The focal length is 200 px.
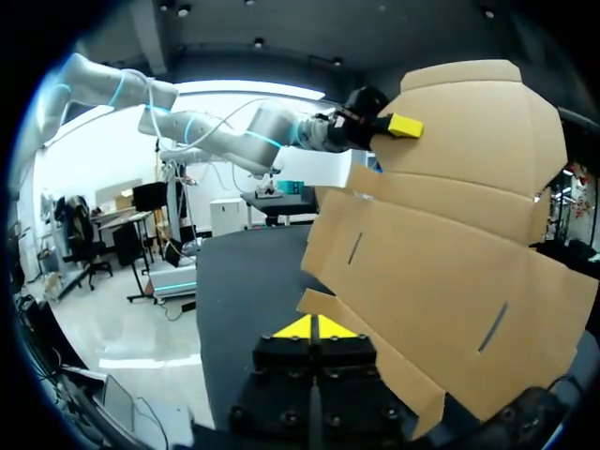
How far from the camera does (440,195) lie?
0.160m

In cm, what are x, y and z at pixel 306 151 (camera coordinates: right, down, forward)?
(-13.6, -155.9, 317.4)

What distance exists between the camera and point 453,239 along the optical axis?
0.448 feet

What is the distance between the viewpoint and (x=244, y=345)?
21.9cm

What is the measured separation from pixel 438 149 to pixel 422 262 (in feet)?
0.412

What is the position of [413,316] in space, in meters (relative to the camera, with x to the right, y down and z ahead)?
(0.095, 0.072, 0.160)

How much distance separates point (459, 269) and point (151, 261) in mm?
2499

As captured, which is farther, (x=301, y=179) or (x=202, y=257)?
(x=301, y=179)

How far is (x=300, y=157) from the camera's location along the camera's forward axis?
3167mm

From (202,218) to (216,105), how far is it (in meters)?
1.818

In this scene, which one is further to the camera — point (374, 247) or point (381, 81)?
point (381, 81)

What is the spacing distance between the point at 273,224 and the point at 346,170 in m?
2.584

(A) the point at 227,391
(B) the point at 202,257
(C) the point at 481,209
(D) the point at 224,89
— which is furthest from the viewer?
(D) the point at 224,89

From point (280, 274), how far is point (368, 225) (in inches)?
9.62

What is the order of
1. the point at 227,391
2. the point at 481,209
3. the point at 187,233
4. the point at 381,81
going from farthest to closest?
the point at 381,81 → the point at 187,233 → the point at 227,391 → the point at 481,209

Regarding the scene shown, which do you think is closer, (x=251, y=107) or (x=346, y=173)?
(x=251, y=107)

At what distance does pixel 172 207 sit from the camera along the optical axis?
4.579 ft

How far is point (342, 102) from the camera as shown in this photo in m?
3.046

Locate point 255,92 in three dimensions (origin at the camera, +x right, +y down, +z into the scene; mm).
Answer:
(-951, -2416, 2416)

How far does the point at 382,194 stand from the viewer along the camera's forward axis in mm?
231

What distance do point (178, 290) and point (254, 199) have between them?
1041 millimetres

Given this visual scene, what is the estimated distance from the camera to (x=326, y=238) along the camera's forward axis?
30.4cm

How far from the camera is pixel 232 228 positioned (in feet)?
8.772
